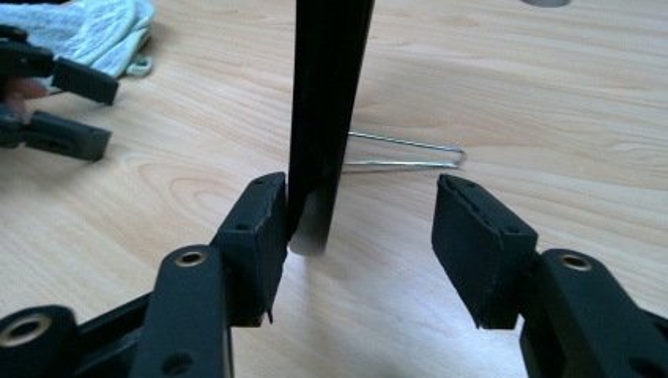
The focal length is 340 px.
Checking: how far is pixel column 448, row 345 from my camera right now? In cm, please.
I'd say 13.6 centimeters.
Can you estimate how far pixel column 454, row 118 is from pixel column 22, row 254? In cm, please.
My estimate is 26.5 centimeters.
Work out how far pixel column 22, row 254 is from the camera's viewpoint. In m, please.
0.180 meters.
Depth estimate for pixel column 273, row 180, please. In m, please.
The depth is 0.103 meters.
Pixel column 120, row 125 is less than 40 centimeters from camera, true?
yes
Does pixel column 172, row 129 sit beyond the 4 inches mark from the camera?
yes
